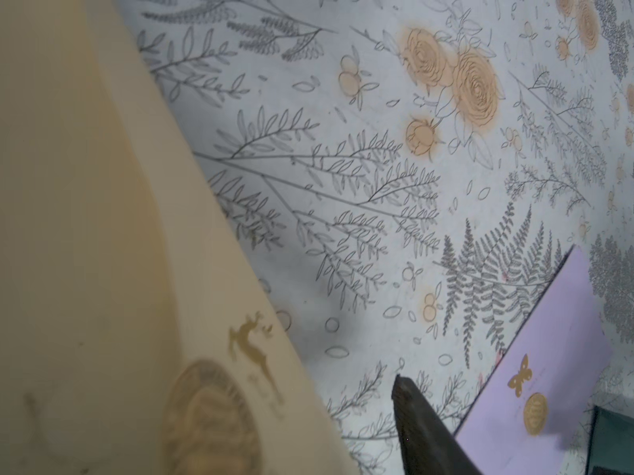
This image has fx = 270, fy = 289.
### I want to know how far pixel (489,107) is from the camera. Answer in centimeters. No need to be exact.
16 cm

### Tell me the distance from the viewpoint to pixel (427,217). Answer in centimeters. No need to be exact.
13 cm

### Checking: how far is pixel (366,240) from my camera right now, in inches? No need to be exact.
5 in

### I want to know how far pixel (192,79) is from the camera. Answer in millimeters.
91 mm

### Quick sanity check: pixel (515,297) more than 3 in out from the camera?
yes

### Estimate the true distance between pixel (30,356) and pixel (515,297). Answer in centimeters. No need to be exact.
22 cm

